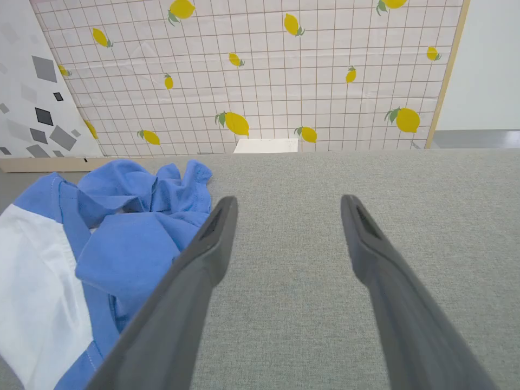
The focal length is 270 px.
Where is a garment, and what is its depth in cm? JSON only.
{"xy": [88, 239], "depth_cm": 20.6}
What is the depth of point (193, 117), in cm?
95.2
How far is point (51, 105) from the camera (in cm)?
95.3
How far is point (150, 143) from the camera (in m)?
1.031
